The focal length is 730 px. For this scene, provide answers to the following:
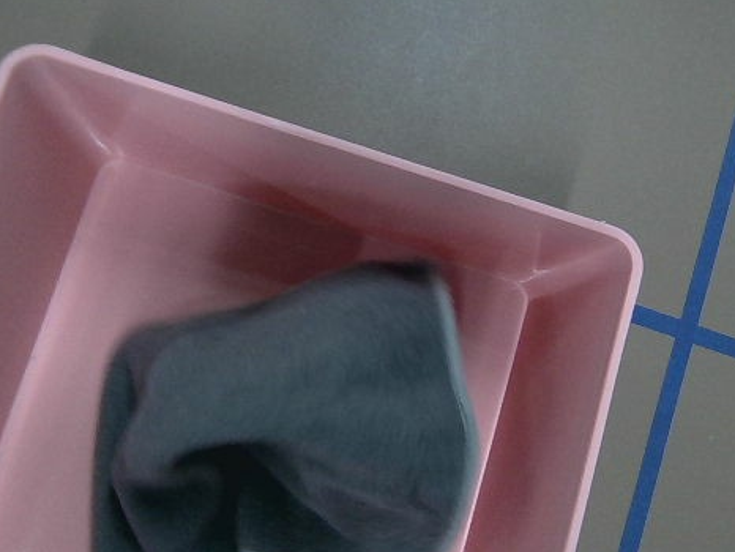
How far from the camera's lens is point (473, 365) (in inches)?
14.29

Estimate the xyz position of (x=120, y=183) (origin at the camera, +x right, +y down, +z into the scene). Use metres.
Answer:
(-0.119, -0.045, 0.358)

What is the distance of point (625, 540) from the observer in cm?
36.3

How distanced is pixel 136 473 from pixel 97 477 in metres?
0.065

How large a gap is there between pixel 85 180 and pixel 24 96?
8.0cm

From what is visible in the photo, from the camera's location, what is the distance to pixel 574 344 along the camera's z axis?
303 millimetres

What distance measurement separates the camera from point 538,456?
303mm

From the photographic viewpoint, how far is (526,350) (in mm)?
358

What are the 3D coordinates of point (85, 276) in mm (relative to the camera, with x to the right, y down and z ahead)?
(-133, 0, 351)

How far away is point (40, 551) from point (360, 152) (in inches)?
9.21

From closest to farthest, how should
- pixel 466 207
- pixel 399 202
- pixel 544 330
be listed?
pixel 466 207 < pixel 399 202 < pixel 544 330

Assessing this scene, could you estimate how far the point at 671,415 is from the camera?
1.225 ft

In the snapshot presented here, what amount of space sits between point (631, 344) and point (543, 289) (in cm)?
6.2

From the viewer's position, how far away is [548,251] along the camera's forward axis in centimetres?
31.4

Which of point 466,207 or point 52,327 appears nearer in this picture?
point 466,207

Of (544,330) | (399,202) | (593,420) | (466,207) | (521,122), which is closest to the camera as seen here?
(593,420)

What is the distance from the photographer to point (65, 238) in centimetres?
34.4

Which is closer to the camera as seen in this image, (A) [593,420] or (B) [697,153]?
(A) [593,420]

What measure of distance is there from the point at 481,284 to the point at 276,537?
0.514 ft

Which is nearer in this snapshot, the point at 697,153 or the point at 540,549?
the point at 540,549

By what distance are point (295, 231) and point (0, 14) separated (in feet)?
0.586

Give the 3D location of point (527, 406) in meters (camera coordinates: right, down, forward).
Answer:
(0.074, 0.060, 0.334)

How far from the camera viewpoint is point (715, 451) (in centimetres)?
37.3
